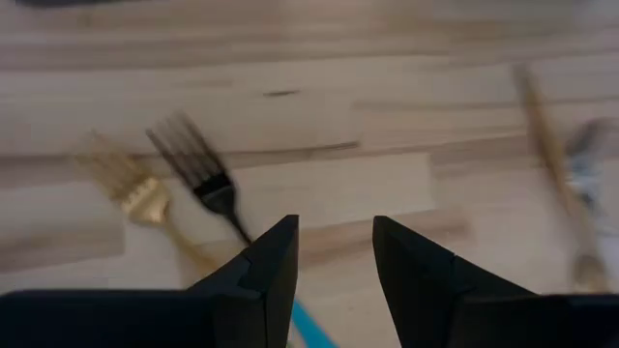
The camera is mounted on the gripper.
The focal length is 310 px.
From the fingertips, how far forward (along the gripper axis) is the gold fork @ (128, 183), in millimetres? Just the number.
79
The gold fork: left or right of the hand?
left
